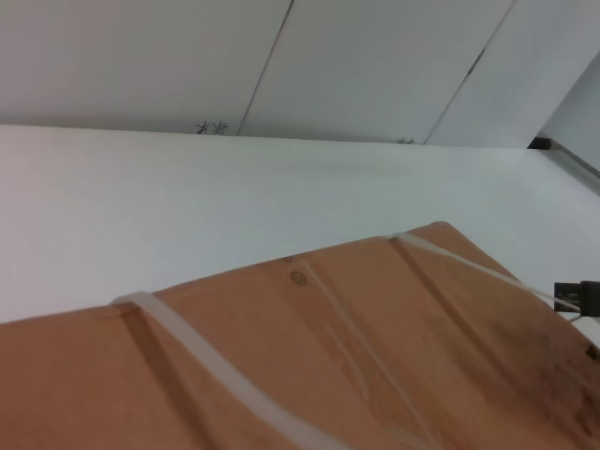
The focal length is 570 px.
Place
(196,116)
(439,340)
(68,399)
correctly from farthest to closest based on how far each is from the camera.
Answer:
(196,116) → (439,340) → (68,399)

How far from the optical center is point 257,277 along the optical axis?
511 mm

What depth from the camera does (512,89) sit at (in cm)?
105.7

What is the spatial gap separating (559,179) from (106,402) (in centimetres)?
105.3

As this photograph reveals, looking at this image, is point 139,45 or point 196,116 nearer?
point 139,45

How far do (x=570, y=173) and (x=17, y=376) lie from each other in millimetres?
1177

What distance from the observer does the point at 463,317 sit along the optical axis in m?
0.58

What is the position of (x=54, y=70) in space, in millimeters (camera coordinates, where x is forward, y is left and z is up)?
(569, 236, 155)

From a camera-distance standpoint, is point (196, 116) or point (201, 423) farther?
point (196, 116)

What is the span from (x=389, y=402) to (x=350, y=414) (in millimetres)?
42

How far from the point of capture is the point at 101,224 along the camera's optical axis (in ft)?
1.69

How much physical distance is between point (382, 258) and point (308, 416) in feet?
0.81

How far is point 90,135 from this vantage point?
0.62 meters

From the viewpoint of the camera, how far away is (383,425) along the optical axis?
43.1cm

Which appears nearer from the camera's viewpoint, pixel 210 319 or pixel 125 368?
pixel 125 368

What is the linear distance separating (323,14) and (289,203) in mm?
239

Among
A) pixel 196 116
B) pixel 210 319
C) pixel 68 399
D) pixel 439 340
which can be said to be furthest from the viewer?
pixel 196 116

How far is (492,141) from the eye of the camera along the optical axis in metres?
1.15

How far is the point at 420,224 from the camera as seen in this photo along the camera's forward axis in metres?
0.76

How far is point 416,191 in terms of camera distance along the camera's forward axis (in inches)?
33.09

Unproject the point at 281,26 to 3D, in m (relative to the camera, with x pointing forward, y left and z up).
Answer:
(0.682, 0.014, 0.239)

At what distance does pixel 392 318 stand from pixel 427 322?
0.04 metres

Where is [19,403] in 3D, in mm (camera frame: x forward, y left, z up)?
(344, 164, -105)
